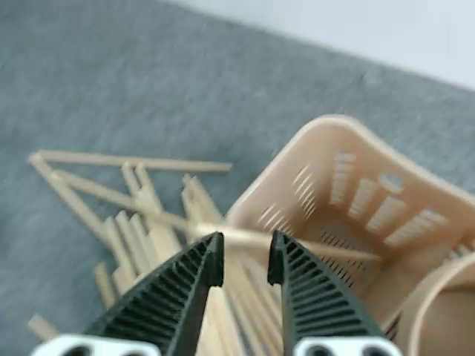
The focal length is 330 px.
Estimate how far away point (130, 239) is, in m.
0.281
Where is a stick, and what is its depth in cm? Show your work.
Pixel: (53, 156)
Edges: (41, 155), (230, 168)
Size in the image = sqrt((230 - 41)^2 + (168 - 155)^2) = 189 px
Actual size: about 18.6 cm
Depth = focal length * actual size / size in the image = 330 * 18.6 / 189 = 32.5 cm
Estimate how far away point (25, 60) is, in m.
0.408
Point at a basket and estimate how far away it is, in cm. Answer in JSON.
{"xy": [337, 188], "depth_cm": 26.2}
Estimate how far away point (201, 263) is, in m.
0.110
